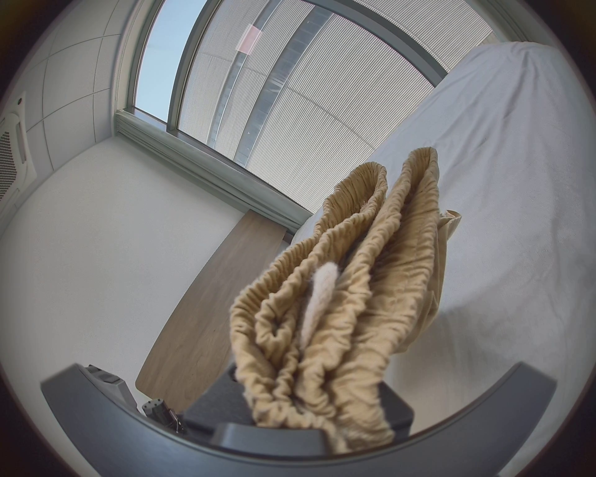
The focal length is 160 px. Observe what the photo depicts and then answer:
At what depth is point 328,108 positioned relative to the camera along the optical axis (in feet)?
2.835

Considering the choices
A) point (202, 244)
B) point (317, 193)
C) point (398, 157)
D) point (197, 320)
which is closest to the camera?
point (398, 157)

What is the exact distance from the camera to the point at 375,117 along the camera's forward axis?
2.701ft

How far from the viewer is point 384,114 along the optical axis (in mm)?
796

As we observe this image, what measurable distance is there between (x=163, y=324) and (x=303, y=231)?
111.8 centimetres

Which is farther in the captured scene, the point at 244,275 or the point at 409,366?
the point at 244,275

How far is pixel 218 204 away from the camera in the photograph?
1.368 metres

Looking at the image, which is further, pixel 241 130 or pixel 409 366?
pixel 241 130

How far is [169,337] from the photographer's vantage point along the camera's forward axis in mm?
634

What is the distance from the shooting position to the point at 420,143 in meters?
0.445

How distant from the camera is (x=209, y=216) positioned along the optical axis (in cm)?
124.5

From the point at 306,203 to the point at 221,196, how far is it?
78.0 cm

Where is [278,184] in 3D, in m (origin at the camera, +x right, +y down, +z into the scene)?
(-0.161, -0.457, 1.320)

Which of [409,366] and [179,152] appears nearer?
[409,366]

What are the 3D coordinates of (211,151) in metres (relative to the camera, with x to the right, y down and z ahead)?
(-0.783, -0.787, 1.245)

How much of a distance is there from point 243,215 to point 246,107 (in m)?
0.902

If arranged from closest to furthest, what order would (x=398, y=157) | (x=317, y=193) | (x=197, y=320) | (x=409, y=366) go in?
(x=409, y=366), (x=398, y=157), (x=197, y=320), (x=317, y=193)

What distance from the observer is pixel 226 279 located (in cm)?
97.7

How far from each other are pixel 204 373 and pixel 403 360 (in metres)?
0.924

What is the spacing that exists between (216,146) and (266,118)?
0.557 metres

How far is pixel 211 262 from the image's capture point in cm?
99.3

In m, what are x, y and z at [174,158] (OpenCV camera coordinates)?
(-1.109, -0.721, 1.145)

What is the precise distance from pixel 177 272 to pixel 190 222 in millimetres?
423
